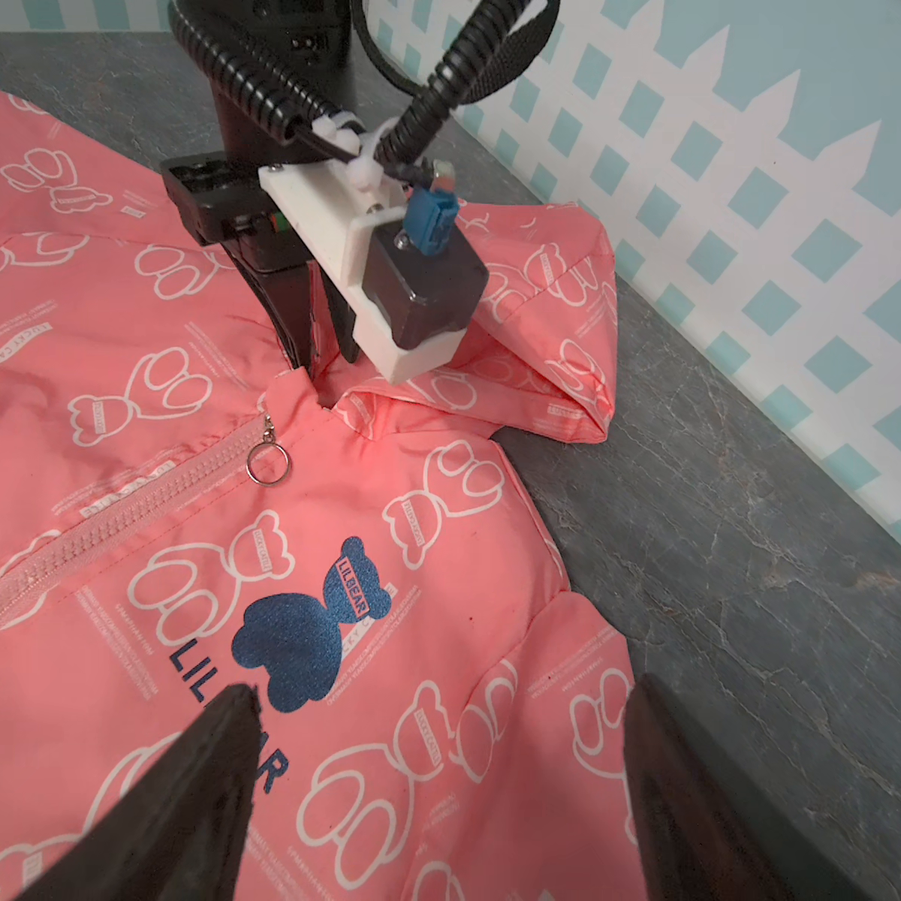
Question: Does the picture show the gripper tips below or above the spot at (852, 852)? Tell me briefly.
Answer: The gripper tips appear above the spot at (852, 852) in the picture.

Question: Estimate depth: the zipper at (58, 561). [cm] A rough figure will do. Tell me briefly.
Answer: It's roughly 21 centimetres from the lens.

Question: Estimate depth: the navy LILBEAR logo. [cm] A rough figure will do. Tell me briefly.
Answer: It's roughly 22 centimetres from the lens.

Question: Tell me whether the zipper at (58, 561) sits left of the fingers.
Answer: yes

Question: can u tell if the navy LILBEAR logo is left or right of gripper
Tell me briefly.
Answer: Left, judging by the image.

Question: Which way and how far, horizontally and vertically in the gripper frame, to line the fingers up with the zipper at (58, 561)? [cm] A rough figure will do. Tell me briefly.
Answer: Shift 16 centimetres to the left and 5 centimetres down.

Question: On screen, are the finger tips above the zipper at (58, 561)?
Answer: No.

